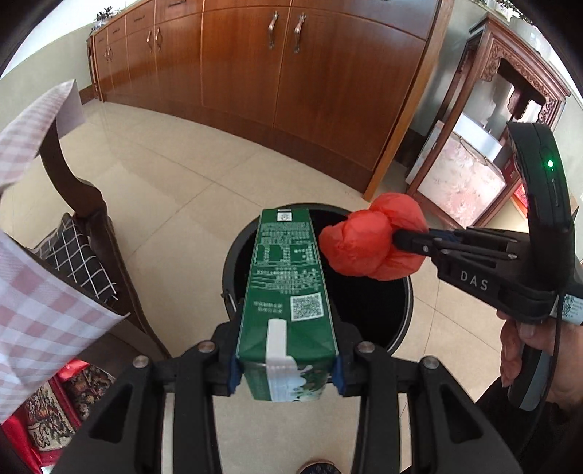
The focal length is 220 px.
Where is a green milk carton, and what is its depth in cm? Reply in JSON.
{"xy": [286, 348], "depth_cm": 7.9}
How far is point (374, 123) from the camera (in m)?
0.528
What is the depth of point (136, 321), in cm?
32.6
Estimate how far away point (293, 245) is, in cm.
13.3
